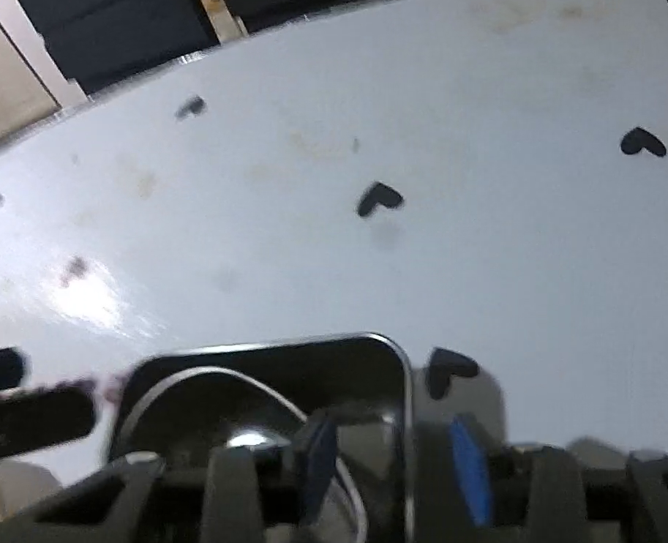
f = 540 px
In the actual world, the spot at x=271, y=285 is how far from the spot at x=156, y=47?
I'd say 0.784 metres.
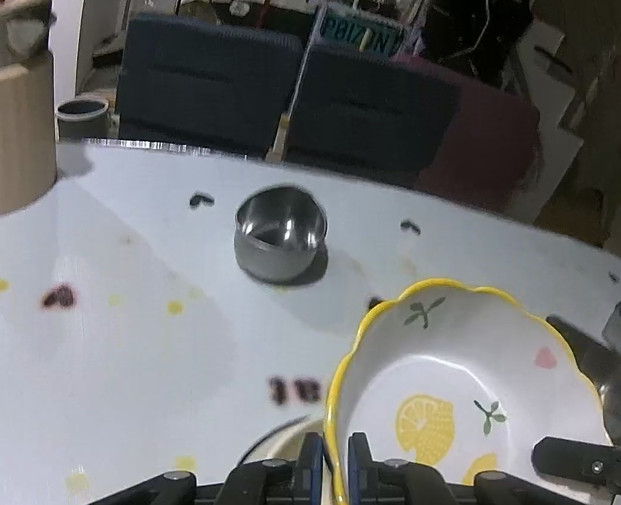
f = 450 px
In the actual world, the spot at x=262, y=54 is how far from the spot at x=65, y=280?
I'd say 0.673 metres.
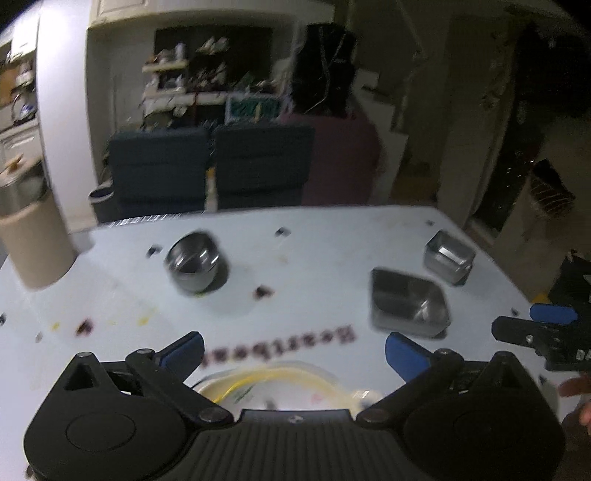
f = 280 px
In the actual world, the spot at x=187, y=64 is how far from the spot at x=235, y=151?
I'd say 1.305 metres.
